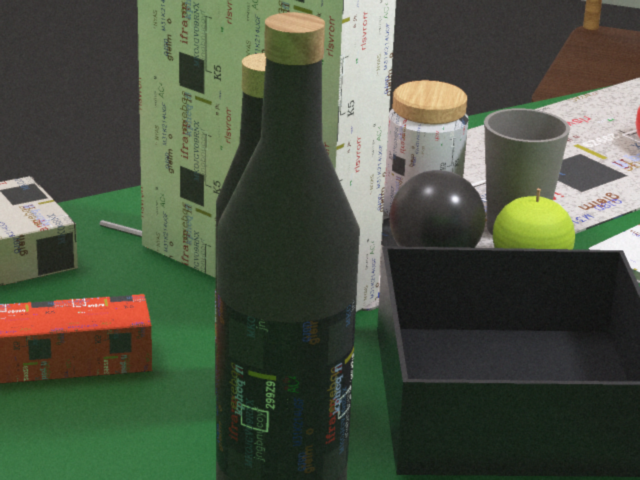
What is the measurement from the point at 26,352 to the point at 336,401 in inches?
10.31

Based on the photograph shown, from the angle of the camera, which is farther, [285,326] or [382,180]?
[382,180]

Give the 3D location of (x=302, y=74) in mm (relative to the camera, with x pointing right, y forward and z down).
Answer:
(-9, 772, -82)

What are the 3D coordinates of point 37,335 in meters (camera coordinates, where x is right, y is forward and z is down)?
(-0.184, 1.010, 0.062)

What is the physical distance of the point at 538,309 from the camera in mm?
1094

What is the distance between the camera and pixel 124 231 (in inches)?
48.00

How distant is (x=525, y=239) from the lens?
1145 millimetres

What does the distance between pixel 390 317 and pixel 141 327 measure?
16.5 centimetres

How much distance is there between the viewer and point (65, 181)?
126.90 inches

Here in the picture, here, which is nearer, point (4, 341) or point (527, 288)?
point (4, 341)

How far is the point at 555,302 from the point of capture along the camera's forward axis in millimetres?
1092

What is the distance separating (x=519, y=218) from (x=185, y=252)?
0.824 feet

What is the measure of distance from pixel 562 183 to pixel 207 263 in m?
0.34

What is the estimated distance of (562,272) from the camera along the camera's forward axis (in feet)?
3.55

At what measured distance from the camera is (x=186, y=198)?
1.15 metres

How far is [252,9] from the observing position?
1038 millimetres

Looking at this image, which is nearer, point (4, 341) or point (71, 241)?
point (4, 341)
